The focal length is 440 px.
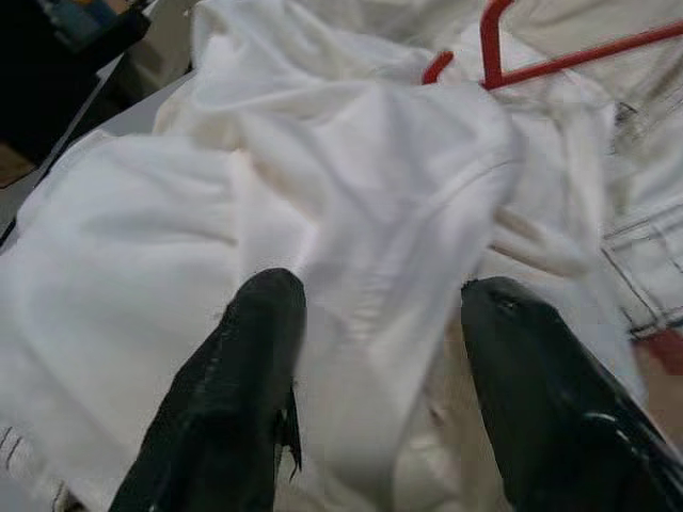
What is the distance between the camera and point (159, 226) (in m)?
0.14

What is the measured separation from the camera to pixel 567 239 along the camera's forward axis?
0.431 ft

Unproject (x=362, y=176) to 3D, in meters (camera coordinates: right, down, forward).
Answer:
(0.006, -0.024, 0.131)

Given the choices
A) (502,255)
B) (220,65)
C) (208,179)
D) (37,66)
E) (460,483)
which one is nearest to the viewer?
(460,483)

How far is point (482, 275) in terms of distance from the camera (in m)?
0.12

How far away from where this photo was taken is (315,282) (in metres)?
0.11

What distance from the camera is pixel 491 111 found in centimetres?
15.1

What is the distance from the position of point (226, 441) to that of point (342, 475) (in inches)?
1.81

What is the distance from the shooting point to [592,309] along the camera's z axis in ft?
0.41

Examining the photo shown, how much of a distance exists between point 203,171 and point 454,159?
3.52 inches

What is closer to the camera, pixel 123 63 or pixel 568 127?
pixel 568 127

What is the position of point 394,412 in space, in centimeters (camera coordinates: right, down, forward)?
(1.1, 3.5, 9.6)

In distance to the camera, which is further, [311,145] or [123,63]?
[123,63]

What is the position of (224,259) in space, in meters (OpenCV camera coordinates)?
(-0.037, 0.001, 0.135)

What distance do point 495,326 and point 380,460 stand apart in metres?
0.04

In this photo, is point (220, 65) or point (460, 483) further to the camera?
point (220, 65)

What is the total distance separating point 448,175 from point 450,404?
0.224ft

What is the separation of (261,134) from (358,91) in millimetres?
37

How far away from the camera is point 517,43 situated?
0.798 feet

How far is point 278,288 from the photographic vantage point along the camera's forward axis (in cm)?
8.7

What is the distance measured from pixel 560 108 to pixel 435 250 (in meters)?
0.12

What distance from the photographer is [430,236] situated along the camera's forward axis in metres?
0.12

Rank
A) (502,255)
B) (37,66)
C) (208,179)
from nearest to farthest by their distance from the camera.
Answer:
(502,255) → (208,179) → (37,66)
